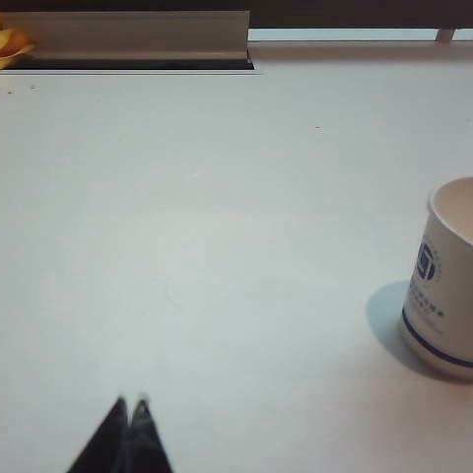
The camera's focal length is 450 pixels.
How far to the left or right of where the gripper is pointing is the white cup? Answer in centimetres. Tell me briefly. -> That's 13.4 cm to the right.
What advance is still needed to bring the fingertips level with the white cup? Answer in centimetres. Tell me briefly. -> That'd be 10.7 cm.
